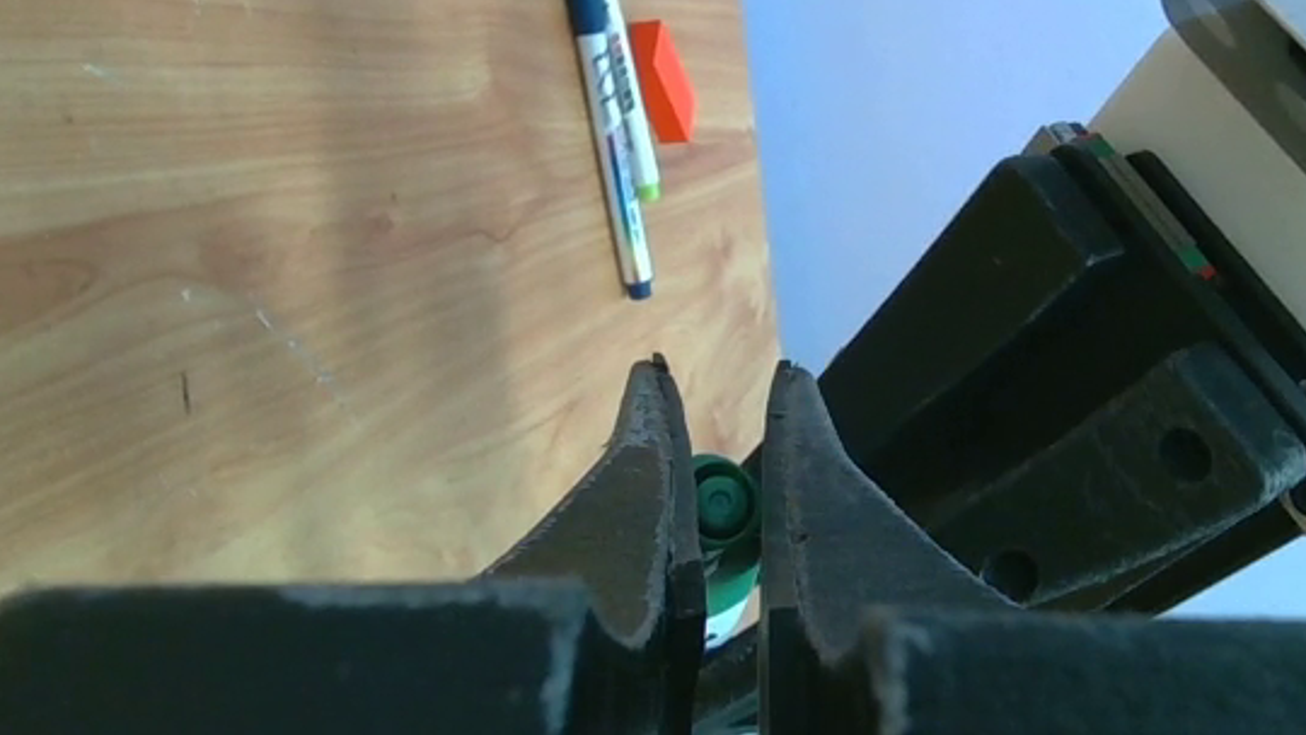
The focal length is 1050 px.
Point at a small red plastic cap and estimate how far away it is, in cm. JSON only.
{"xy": [666, 88], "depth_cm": 42.6}
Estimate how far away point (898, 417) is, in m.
0.172
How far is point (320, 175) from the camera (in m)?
0.223
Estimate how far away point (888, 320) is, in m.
0.173
